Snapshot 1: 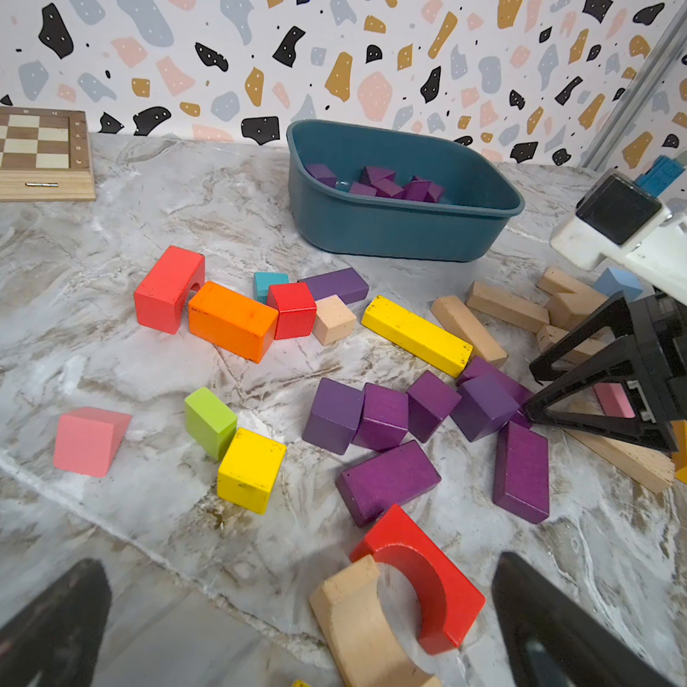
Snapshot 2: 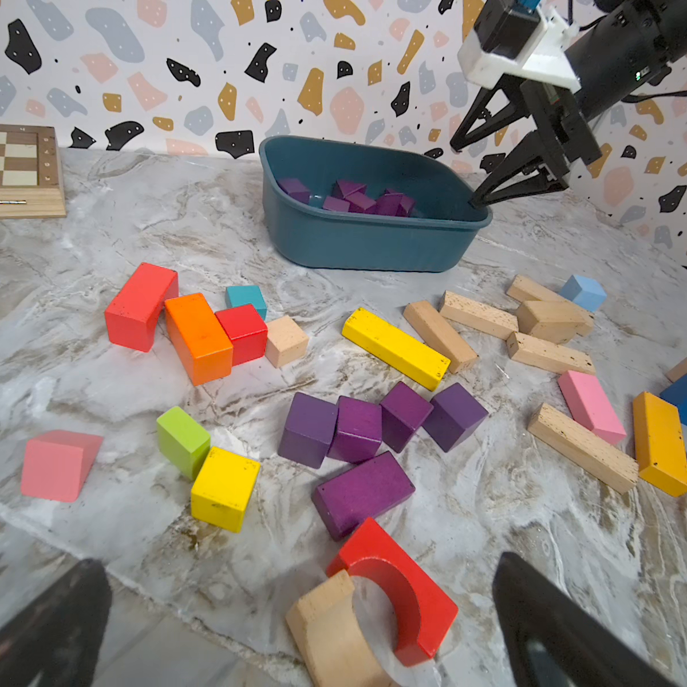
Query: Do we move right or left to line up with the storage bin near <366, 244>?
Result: Right.
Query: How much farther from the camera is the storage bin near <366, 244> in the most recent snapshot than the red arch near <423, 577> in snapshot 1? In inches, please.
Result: 7.3 inches.
